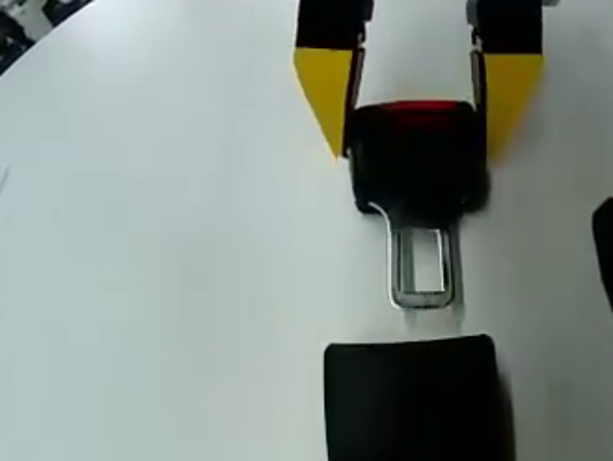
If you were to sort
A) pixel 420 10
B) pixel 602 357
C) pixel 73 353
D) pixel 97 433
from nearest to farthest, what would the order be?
pixel 602 357
pixel 97 433
pixel 73 353
pixel 420 10

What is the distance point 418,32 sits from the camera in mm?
212

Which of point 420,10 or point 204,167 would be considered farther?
point 420,10

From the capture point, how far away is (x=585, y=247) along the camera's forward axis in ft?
0.42

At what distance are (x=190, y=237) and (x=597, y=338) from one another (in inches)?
6.95

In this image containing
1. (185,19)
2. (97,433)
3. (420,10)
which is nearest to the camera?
(97,433)

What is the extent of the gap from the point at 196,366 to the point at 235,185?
83 millimetres

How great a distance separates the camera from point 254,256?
0.17 m

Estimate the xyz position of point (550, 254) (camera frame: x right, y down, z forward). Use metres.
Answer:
(0.093, 0.006, 0.131)

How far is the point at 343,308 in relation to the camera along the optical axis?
14.3 cm

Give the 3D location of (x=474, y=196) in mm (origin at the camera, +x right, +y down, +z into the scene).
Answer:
(63, -15, 142)

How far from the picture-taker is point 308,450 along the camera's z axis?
123mm

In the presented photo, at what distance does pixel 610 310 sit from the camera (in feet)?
0.37

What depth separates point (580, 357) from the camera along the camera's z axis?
11.0 cm

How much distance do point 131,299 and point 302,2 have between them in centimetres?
14.4

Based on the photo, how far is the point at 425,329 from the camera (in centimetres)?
13.1

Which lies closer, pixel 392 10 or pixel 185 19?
pixel 392 10

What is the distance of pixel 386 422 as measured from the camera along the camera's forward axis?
9.3cm

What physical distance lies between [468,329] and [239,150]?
5.42 inches

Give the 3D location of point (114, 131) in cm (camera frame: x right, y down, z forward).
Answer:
(-13.5, -7.3, 24.6)

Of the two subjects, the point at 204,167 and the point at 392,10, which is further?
the point at 392,10

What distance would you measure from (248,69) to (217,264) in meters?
0.13

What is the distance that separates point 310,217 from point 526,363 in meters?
0.10
